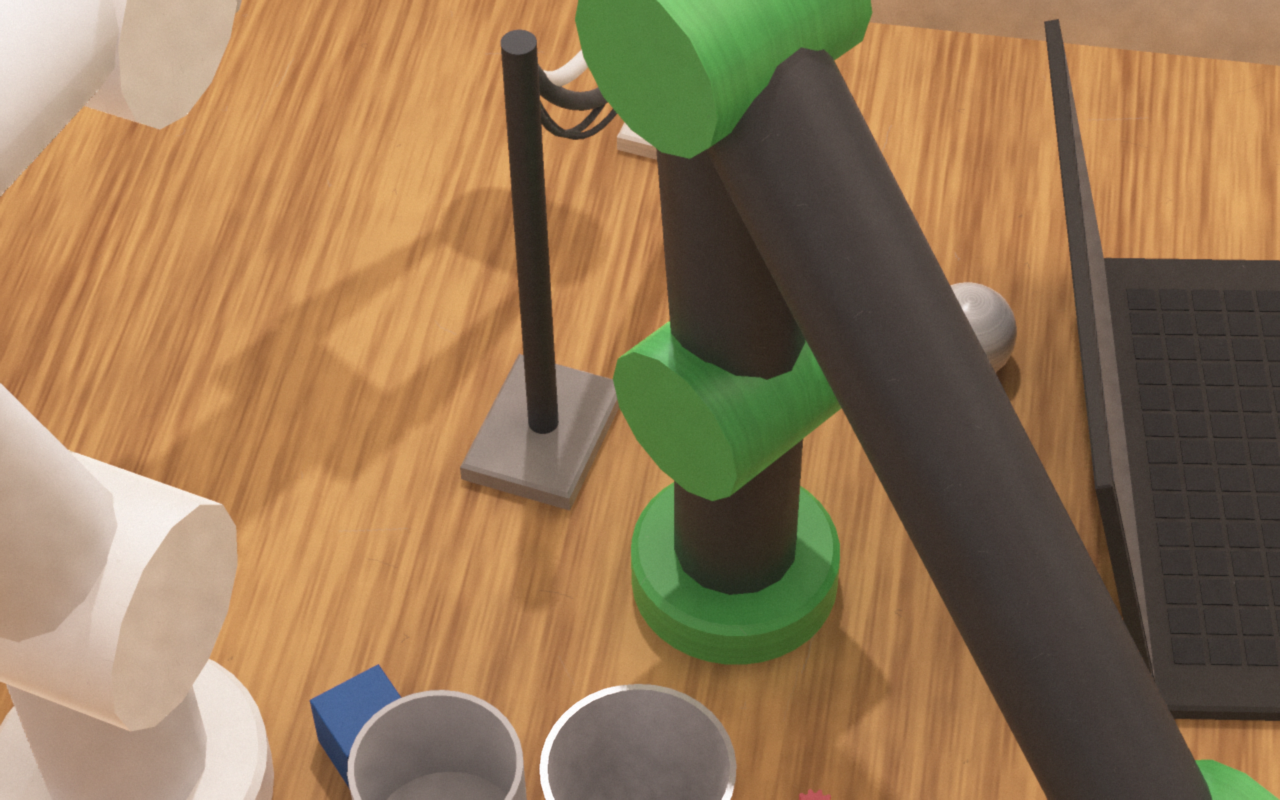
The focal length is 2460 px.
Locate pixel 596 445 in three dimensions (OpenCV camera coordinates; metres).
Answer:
(-0.024, 0.026, 1.384)

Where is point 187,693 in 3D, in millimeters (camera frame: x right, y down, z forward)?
(-218, 141, 1182)

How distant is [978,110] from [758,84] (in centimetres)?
58.7

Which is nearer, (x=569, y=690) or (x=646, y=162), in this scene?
(x=569, y=690)

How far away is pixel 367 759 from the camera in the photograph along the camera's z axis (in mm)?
1203

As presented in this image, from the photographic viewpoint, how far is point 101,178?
1536 millimetres

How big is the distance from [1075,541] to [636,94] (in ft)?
0.879

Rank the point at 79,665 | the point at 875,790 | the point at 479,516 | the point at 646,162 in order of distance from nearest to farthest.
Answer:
the point at 79,665 < the point at 875,790 < the point at 479,516 < the point at 646,162

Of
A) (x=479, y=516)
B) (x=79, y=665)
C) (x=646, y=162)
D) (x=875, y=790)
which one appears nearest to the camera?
(x=79, y=665)

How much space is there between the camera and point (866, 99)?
1573 mm

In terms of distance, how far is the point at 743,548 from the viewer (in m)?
1.257

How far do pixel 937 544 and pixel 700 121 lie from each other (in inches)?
8.16

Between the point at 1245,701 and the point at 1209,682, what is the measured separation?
21 mm

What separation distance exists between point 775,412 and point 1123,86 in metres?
0.527

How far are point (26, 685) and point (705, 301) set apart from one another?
0.348 meters

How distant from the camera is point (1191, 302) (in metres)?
1.445

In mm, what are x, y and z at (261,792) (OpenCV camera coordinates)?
(-189, 196, 1226)

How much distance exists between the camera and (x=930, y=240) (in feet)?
4.904

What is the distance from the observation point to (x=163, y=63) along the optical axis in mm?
1132

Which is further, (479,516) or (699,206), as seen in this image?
(479,516)

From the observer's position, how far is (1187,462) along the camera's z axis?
1.368m

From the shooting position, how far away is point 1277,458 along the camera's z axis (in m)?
1.369
